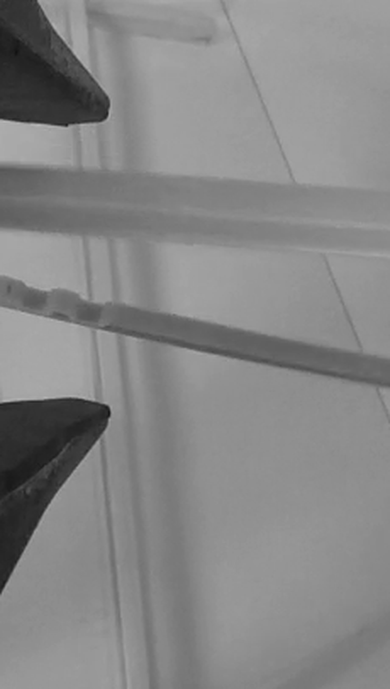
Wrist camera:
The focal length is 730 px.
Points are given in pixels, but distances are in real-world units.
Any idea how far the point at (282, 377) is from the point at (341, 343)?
6.6 centimetres
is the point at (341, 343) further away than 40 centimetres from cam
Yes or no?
yes
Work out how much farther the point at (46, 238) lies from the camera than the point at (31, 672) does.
8.0 centimetres
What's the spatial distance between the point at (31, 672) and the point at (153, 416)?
18.3 centimetres
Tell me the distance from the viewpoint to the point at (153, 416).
54.9 centimetres
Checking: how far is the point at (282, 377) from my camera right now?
59.8 centimetres
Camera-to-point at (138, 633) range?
50.1 centimetres
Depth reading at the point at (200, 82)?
64.8 centimetres
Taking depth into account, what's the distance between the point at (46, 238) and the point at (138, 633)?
28.6 centimetres
